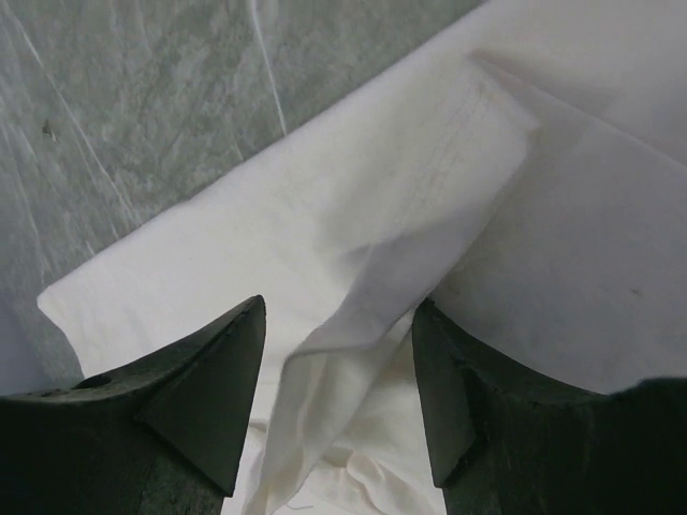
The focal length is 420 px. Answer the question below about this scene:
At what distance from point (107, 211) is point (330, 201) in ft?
0.69

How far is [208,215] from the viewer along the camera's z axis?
0.707ft

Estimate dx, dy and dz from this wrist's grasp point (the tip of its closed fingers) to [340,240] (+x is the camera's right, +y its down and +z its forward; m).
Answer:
(0.001, -0.024, 0.017)

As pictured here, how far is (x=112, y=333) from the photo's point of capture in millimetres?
375

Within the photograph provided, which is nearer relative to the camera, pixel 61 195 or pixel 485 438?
pixel 485 438

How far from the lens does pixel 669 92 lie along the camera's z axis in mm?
90

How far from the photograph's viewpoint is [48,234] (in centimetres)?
39.9

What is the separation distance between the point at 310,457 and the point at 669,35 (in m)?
0.18

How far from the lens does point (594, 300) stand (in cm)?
11.5

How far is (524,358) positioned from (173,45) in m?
0.19

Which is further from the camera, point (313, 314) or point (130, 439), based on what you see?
point (313, 314)

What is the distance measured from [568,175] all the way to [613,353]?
0.171 feet

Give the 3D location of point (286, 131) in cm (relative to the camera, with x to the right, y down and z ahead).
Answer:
(-2.6, -4.8, 16.4)

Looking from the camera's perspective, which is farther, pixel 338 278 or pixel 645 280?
pixel 338 278

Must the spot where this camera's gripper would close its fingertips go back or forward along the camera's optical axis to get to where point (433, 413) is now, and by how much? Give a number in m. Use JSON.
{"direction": "back", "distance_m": 0.042}

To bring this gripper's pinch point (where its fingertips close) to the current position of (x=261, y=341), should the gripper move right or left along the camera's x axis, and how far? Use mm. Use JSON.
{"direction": "left", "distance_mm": 25}

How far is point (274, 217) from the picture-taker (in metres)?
0.19

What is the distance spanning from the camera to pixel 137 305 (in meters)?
0.31

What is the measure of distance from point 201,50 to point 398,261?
0.12 metres

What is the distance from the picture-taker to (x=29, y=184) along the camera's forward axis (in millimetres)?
379

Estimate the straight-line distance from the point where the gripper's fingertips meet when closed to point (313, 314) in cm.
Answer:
4.4

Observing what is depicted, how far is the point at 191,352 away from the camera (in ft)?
0.31

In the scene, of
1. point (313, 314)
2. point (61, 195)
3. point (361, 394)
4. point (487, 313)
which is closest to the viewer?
point (487, 313)

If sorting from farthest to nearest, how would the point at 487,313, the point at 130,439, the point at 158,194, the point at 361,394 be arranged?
the point at 158,194
the point at 361,394
the point at 487,313
the point at 130,439

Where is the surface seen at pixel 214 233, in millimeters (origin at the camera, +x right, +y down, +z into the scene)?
(-72, -11, 219)

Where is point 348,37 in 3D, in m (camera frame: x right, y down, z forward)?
(-0.001, -0.069, 0.133)

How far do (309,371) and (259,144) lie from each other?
9.6 centimetres
